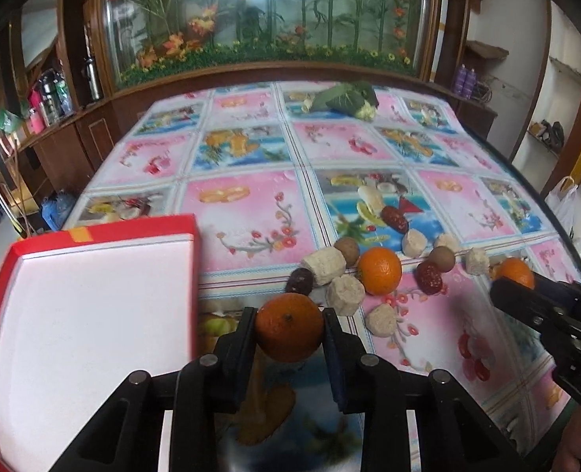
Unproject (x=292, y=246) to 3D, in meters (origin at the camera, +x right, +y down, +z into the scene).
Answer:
(0.001, 0.009, 0.200)

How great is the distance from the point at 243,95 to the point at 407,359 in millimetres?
518

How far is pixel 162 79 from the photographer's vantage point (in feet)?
2.98

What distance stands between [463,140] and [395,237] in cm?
42.4

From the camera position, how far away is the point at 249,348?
0.09 metres

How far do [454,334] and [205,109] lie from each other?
52.1 cm

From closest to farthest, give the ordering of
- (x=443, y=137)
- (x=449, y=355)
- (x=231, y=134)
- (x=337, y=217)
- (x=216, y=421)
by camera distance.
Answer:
(x=216, y=421), (x=449, y=355), (x=337, y=217), (x=231, y=134), (x=443, y=137)

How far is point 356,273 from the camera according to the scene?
0.569ft

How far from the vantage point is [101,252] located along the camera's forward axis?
17.4 centimetres

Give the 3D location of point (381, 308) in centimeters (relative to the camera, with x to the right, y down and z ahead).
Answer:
(6.0, 4.7, 14.6)

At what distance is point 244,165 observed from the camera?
279 mm

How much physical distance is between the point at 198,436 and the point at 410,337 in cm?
15.2

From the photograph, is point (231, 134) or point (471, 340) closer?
point (471, 340)

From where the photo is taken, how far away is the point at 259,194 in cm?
24.4

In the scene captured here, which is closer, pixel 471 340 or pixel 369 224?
pixel 471 340

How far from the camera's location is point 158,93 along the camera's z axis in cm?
94.8

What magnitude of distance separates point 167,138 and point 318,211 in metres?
0.29

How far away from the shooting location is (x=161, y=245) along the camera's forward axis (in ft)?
0.61

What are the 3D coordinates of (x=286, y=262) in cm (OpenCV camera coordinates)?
(-0.3, 2.0, 18.9)

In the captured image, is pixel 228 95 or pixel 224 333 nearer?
pixel 224 333

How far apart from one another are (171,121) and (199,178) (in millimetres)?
234

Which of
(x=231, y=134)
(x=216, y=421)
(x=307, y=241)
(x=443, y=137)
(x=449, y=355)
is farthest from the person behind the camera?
(x=443, y=137)

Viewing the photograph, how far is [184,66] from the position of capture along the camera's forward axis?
3.020 feet
